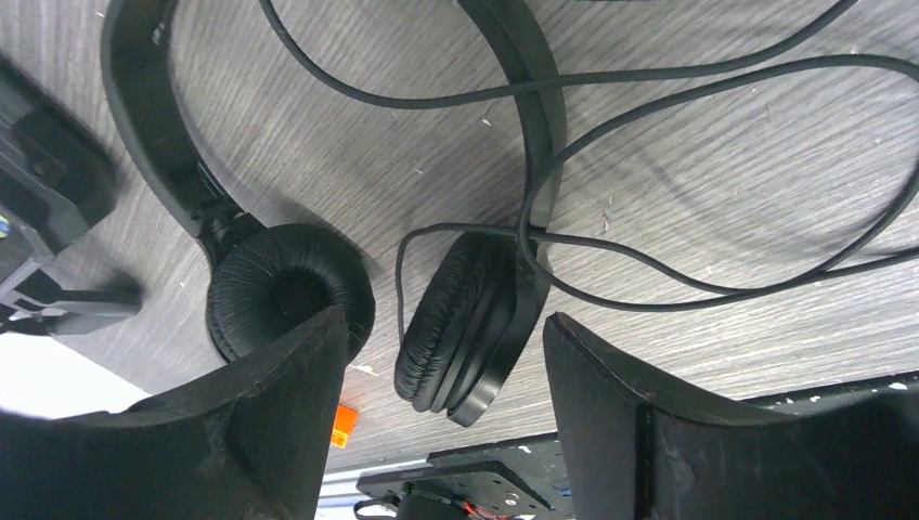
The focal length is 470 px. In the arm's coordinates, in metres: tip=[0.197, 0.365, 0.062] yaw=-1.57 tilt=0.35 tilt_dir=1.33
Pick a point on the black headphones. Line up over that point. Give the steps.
Black headphones: pixel (288, 271)
Going straight down, the gripper lands at: (447, 314)
Offset right in the picture ~ -0.074 m
Offset up in the picture ~ -0.019 m (measured in the arm's xy plane; from this camera angle, the point appears above the landing spot)
Picture right, in the arm's axes = (cos(yaw), sin(yaw)) = (cos(-1.57), sin(-1.57)) = (0.001, -1.000)
Picture up, in the arm's axes = (-sin(yaw), cos(yaw)) = (1.000, 0.001)
Move = offset right * picture right + offset up * picture up = -0.074 * (0.001, -1.000) + (-0.019) * (1.000, 0.001) = (-0.019, 0.074) m
Goal = tip + move = (0.197, 0.365) + (-0.019, 0.074) = (0.178, 0.439) m
Distance to move = sqrt((-0.019)**2 + 0.074**2) = 0.076 m
Already lined up (within 0.02 m)? 0.076 >= 0.02, so no
